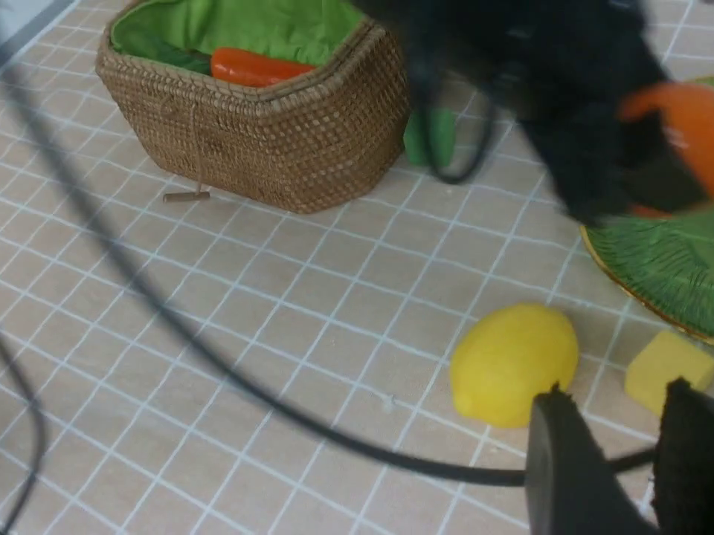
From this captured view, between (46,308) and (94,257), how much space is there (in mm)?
61

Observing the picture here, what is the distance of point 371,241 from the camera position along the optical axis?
1.804 ft

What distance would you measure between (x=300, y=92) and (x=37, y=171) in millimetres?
386

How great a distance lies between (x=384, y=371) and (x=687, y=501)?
37.9cm

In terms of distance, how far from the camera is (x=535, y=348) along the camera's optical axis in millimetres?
391

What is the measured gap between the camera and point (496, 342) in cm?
39.6

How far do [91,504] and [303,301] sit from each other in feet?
0.682

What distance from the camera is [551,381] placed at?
391 millimetres

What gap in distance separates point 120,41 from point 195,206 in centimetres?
16.1

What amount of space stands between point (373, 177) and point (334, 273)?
94 mm

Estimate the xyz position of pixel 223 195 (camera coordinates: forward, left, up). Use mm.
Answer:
(631, 125, 67)

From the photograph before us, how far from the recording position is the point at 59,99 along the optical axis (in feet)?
2.658

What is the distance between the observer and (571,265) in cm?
48.8

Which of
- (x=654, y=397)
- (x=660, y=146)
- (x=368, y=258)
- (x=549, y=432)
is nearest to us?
(x=549, y=432)

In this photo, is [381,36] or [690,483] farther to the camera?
[381,36]

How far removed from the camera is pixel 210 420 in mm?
484

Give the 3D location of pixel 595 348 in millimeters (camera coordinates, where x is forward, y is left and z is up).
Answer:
(445, -157, -53)

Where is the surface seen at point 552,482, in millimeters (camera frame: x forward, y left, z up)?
(85, -25, -27)

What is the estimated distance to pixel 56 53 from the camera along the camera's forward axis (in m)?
0.889

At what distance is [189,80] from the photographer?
1.749 feet

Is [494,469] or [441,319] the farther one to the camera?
[441,319]

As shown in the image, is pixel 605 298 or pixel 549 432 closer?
pixel 549 432

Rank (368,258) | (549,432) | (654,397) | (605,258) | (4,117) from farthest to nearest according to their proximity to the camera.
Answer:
(4,117) > (368,258) > (605,258) > (654,397) > (549,432)
